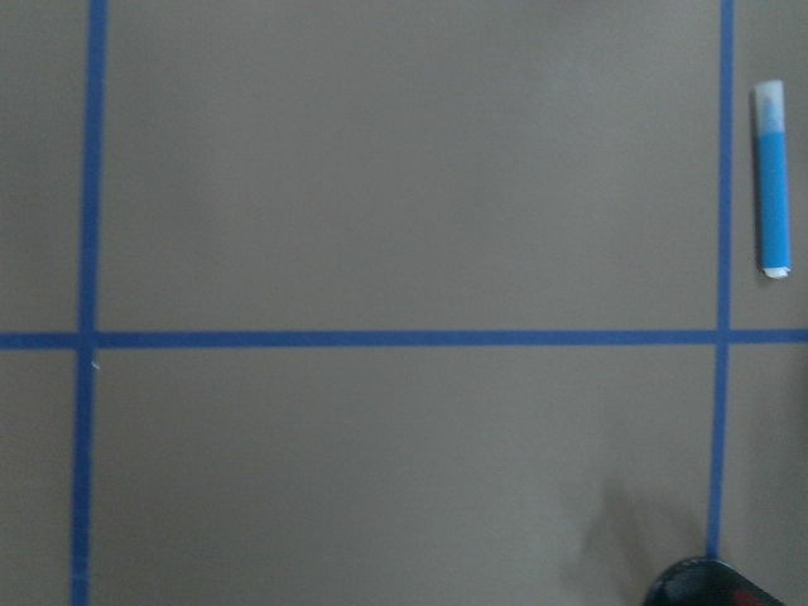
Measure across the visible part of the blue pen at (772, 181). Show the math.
Physical size ≈ 13.2 cm
Opposite edges: (768, 81), (776, 278)
Size in the image = √((776 − 768)² + (278 − 81)²) = 197 px
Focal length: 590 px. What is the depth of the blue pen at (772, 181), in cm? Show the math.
Depth = focal length × physical size ÷ size in the image = 590 × 13.2 ÷ 197 = 39.5 cm
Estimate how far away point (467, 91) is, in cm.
36.6
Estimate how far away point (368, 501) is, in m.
0.360
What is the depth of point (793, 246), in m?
0.406
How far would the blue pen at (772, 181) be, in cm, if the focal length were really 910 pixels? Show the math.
Depth = focal length × physical size ÷ size in the image = 910 × 13.2 ÷ 197 = 61.0 cm
